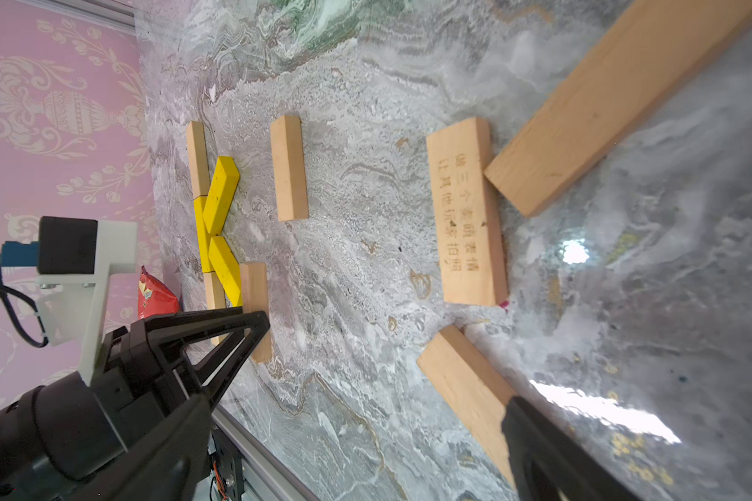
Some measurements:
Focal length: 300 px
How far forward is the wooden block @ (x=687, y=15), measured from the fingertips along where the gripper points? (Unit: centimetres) roughly 3.7 centimetres
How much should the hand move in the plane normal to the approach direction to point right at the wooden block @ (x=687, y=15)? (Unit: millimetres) 90 millimetres right; 102 millimetres up
